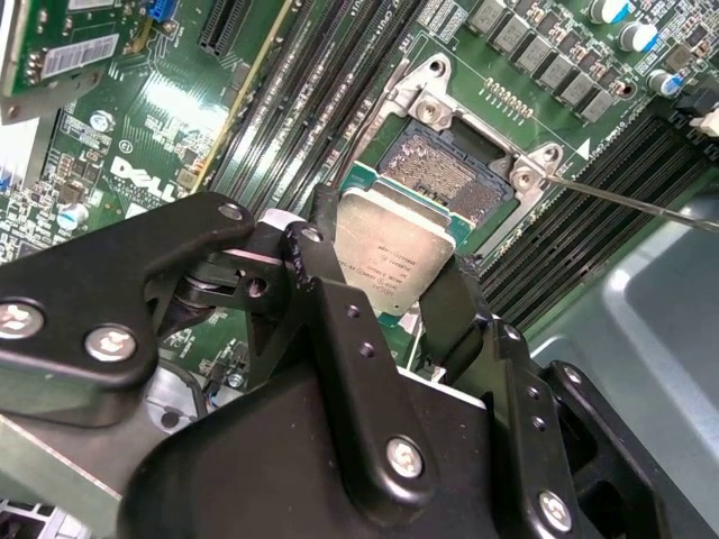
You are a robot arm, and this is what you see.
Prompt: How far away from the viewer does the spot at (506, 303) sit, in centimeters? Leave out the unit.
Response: 20.9

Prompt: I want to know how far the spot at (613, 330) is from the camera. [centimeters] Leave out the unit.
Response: 18.6

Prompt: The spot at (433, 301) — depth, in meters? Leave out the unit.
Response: 0.151

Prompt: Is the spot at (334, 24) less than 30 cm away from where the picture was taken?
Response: yes

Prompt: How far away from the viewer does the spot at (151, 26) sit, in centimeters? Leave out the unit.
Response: 14.7

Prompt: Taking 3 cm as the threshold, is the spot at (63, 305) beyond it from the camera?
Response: yes

